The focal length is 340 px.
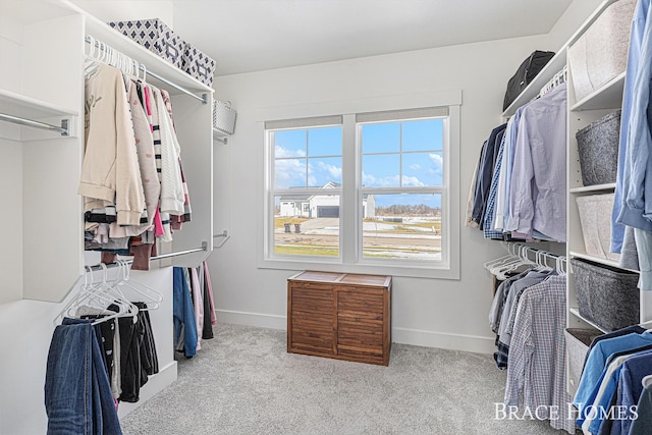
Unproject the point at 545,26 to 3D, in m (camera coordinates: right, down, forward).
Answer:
(1.69, -1.46, 2.62)

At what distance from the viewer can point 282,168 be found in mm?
3520

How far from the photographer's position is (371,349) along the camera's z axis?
2.65 metres

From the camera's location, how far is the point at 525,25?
8.59ft

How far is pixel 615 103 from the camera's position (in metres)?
1.48

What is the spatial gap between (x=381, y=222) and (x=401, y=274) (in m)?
0.51

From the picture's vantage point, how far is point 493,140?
2.34 m

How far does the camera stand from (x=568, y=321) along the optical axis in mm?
1666

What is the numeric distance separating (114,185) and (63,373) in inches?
28.2

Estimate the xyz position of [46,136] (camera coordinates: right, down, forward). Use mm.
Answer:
(-1079, -315, 1318)

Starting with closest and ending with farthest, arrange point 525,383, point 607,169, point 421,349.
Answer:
point 607,169, point 525,383, point 421,349

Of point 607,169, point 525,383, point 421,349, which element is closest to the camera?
point 607,169

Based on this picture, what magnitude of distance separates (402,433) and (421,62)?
9.28ft

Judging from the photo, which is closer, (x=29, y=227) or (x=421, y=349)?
(x=29, y=227)

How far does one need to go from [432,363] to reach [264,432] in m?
1.43

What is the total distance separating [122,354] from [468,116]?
2938 millimetres

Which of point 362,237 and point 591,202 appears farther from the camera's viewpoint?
point 362,237

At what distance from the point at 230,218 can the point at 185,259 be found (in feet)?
4.85

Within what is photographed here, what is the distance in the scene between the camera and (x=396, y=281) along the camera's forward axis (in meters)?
3.11

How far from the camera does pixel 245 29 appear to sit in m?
2.70

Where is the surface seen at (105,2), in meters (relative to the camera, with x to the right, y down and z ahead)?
(-1.22, -1.19, 1.88)

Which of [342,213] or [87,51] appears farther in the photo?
[342,213]

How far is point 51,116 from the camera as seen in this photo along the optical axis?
1.27 meters
